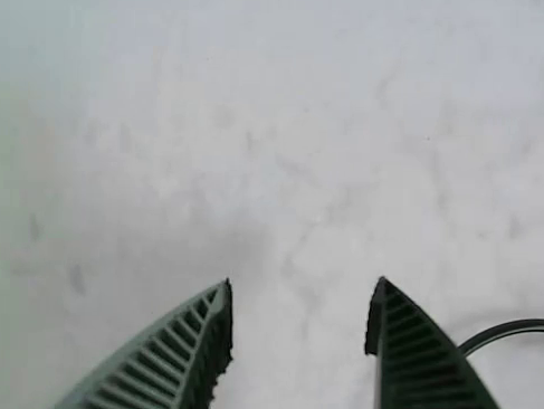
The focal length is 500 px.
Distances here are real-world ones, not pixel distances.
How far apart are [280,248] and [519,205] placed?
0.089 metres

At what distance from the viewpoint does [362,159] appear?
196mm

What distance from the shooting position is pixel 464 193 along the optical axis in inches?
7.48

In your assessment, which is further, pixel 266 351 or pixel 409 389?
pixel 266 351

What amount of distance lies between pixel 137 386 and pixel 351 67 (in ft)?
0.515

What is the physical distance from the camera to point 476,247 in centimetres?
18.4

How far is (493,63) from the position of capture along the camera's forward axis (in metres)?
0.205

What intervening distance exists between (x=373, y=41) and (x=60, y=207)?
0.143 m

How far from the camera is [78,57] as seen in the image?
0.216 meters

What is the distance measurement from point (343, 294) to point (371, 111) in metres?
0.073

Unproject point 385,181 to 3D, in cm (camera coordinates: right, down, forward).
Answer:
(4.3, -0.9, 19.3)

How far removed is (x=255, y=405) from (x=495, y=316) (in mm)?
88

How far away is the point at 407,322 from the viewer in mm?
113

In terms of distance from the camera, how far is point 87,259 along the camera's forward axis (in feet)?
0.625

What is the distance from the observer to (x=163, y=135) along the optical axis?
203 mm

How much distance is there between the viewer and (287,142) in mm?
200

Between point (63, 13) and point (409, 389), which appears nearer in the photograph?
point (409, 389)

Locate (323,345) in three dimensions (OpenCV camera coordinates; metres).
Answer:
(0.018, 0.050, 0.177)

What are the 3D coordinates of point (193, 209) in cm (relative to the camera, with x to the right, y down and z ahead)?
(-3.0, 0.2, 19.4)

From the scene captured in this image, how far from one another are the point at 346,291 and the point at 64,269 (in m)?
0.106

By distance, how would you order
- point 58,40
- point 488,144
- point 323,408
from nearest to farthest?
point 323,408 < point 488,144 < point 58,40

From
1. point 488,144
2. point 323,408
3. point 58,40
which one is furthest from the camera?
point 58,40

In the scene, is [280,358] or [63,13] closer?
[280,358]
